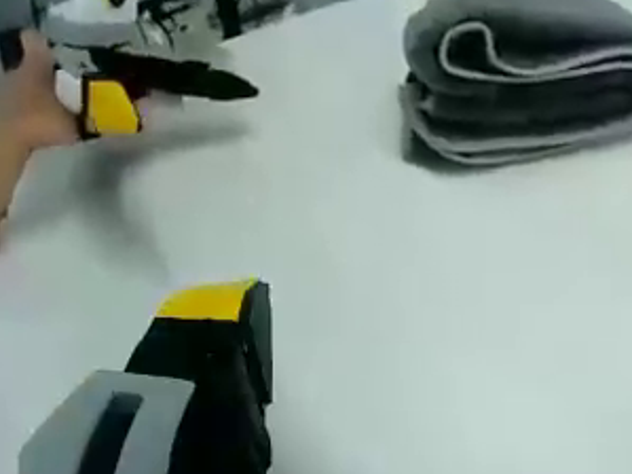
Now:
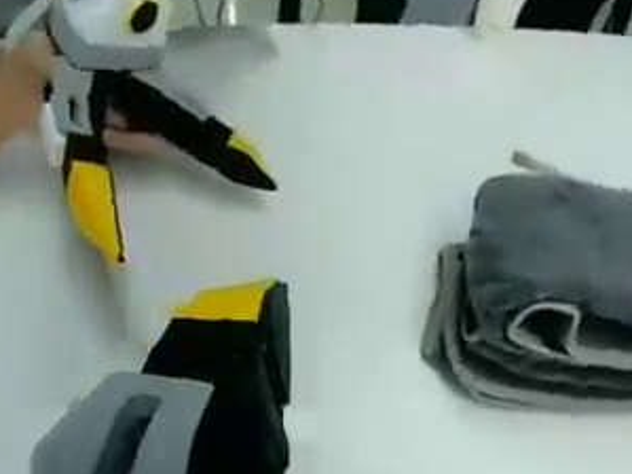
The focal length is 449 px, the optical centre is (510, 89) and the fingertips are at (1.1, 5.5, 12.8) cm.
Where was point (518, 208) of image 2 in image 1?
[434, 3]
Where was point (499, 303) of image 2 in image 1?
[426, 41]
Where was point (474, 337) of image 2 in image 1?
[429, 100]
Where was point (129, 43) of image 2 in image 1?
[111, 19]
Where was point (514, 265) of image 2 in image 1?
[430, 22]
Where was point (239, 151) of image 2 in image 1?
[218, 71]
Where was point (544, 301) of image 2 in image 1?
[457, 25]
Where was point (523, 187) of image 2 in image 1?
[436, 4]
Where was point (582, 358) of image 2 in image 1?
[517, 74]
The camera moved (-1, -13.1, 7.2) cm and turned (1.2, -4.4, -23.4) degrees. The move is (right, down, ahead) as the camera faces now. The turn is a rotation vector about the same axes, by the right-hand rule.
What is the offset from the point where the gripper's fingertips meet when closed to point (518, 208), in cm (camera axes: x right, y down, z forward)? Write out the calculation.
Same point in image 1: (434, 3)
Lens distortion: small
With the camera's turn undone = (434, 3) rotated by (-1.2, 4.4, 23.4) degrees = (506, -3)
Shift in y = -3 − 208 = -211 px
Pixels from centre = -3 − 89 = -92 px
Depth = (focal length × move down − pixels from centre × move ahead) / shift = (449 × (-13.1) − (-92) × 7.2) / (-211) = (-5881.9 − (-662.4)) / (-211) = -5219.5 / (-211) = 24.7 cm
Right of the camera ≈ 0.5 cm
Down from the camera ≈ 6.7 cm
From the fingertips = (right, down, depth) − fingertips = (0.5, 6.7, 24.7) − (1.1, 5.5, 12.8) = (-0.6, 1.2, 11.9) cm
Between the fingers? no
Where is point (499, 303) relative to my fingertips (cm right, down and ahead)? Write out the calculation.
Same point in image 1: (426, 41)
Lens distortion: noticeable, but triangulation still works here
With the camera's turn undone = (426, 41) rotated by (-1.2, 4.4, 23.4) degrees = (484, 29)
Shift in y = 29 − 303 = -274 px
Pixels from centre = 29 − 89 = -60 px
Depth = (focal length × move down − pixels from centre × move ahead) / shift = (449 × (-13.1) − (-60) × 7.2) / (-274) = (-5881.9 − (-432)) / (-274) = -5449.9 / (-274) = 19.9 cm
Right of the camera ≈ -0.5 cm
Down from the camera ≈ 10.4 cm
From the fingertips = (right, down, depth) − fingertips = (-0.5, 10.4, 19.9) − (1.1, 5.5, 12.8) = (-1.6, 4.9, 7.1) cm
Between the fingers? no
